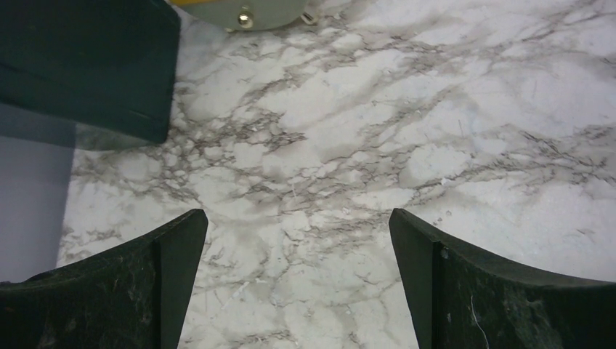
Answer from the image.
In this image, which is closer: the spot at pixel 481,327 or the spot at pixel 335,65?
The spot at pixel 481,327 is the nearer one.
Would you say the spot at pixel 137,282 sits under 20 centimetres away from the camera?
yep
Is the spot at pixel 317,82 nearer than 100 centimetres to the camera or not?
yep
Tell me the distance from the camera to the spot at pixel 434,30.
Its depth is about 39.6 centimetres.
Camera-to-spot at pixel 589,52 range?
Around 32.6 centimetres.
